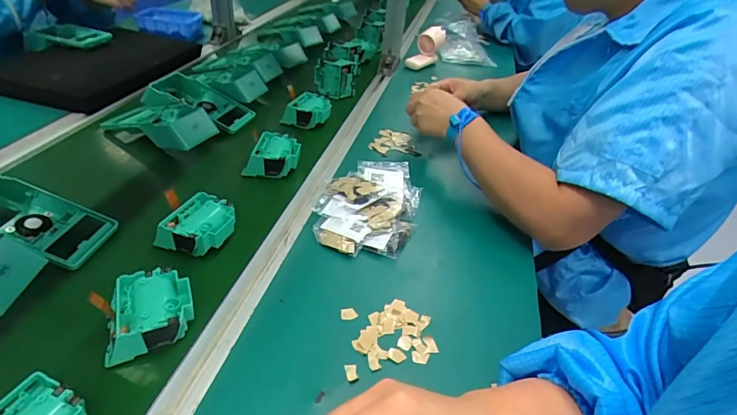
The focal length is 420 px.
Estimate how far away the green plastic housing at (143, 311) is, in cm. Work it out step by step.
Opposite edges: (134, 272), (134, 359)
True size ≈ 8.3 cm
Size in pixels = 359 - 272 = 87 px
Distance = focal length × true size / size in pixels = 420 × 8.3 / 87 = 40.1 cm
